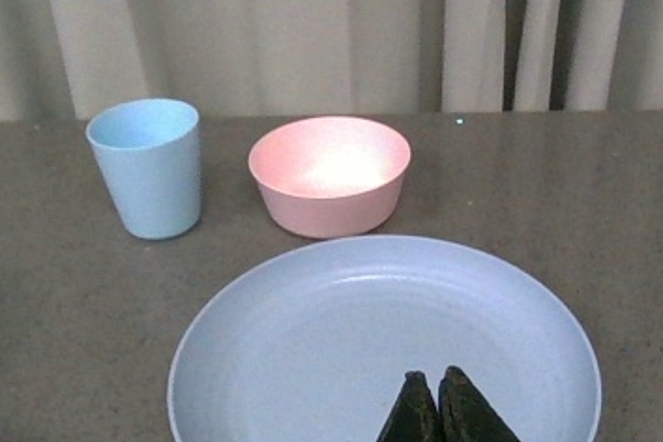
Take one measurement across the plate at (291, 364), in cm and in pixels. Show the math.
Physical size: about 21.7 cm
Opposite edges: (175, 435), (579, 327)
Size in pixels = sqrt((579 - 175)^2 + (435 - 327)^2) = 418 px
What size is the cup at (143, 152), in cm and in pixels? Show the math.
Physical size: about 10.1 cm
Opposite edges: (140, 100), (149, 239)
Size in pixels = sqrt((149 - 140)^2 + (239 - 100)^2) = 139 px
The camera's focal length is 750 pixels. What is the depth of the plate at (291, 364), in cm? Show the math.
Distance = focal length * physical size / size in pixels = 750 * 21.7 / 418 = 38.9 cm
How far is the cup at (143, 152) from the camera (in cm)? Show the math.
Distance = focal length * physical size / size in pixels = 750 * 10.1 / 139 = 54.5 cm
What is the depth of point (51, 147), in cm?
65.7
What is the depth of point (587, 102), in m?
0.70
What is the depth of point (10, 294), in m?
0.49
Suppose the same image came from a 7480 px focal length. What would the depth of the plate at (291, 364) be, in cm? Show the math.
Distance = focal length * physical size / size in pixels = 7480 * 21.7 / 418 = 388.3 cm
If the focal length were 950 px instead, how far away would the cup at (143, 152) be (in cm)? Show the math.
Distance = focal length * physical size / size in pixels = 950 * 10.1 / 139 = 69.0 cm
